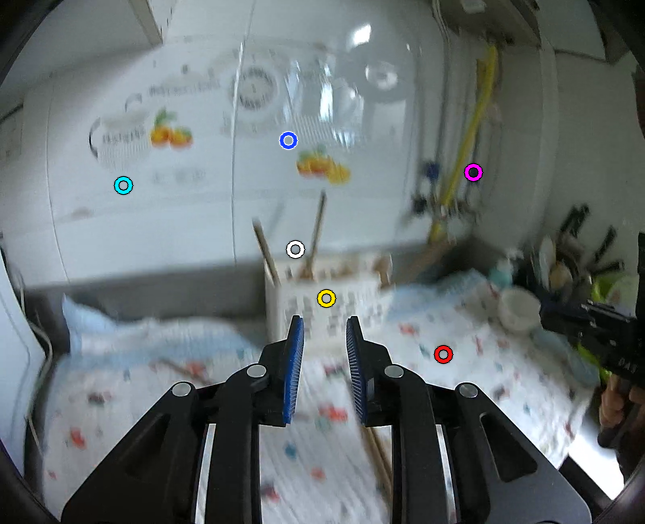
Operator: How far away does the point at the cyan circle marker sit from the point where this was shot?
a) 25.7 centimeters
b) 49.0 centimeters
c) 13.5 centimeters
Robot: a)
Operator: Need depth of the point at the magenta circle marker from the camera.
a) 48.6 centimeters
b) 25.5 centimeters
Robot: a)
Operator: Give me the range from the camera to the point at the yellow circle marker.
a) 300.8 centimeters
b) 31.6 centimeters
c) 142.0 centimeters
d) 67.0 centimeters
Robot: b)
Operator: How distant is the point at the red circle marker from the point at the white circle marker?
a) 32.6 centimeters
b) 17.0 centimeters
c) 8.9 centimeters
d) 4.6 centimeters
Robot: a)
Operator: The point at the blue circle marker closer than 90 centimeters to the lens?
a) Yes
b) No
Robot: a)
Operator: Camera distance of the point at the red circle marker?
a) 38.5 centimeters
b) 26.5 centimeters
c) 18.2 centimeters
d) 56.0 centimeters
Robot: a)
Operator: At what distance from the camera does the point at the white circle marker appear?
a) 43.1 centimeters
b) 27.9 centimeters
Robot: a)
